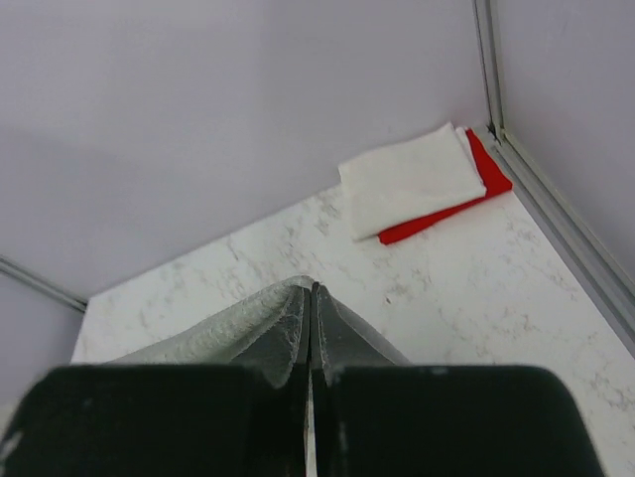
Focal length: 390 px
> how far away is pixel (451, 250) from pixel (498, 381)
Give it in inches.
~27.2 inches
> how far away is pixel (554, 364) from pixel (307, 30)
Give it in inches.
~25.3 inches
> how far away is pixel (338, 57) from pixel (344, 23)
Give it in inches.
~2.2 inches
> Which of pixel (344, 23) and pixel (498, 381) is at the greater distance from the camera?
pixel (344, 23)
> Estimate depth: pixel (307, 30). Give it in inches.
~26.0 inches
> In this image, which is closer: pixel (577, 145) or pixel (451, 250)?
pixel (577, 145)
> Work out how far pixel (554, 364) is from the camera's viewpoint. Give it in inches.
~20.4 inches
